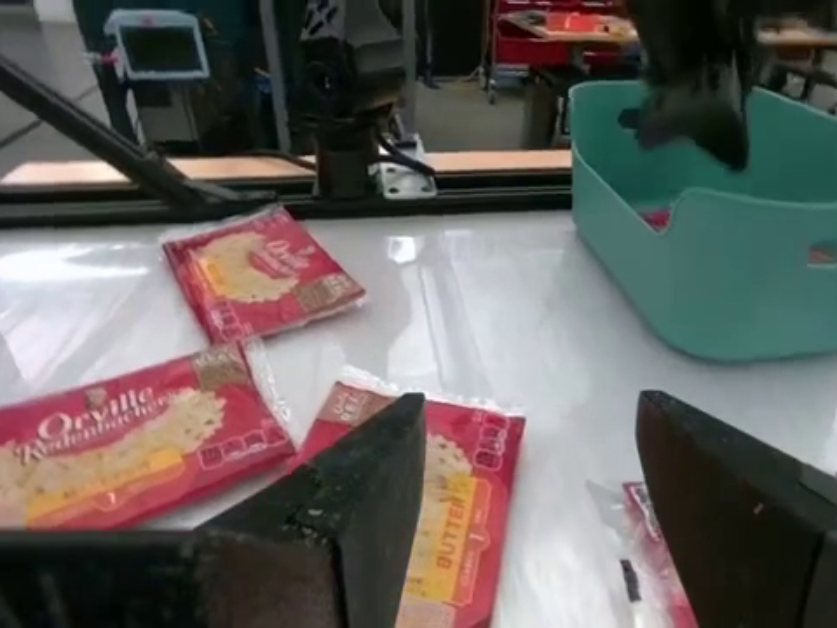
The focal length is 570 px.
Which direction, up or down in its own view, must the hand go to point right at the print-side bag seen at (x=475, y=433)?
down
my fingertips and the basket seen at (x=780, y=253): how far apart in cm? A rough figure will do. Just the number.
25
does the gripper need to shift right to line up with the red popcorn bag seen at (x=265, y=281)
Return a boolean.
false
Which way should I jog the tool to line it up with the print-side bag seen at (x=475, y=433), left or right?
left
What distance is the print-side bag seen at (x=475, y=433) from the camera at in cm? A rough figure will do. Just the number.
29
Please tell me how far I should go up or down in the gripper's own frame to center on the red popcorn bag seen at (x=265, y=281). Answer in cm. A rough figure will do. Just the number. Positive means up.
-6
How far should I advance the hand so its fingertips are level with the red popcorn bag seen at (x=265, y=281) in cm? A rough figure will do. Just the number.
29
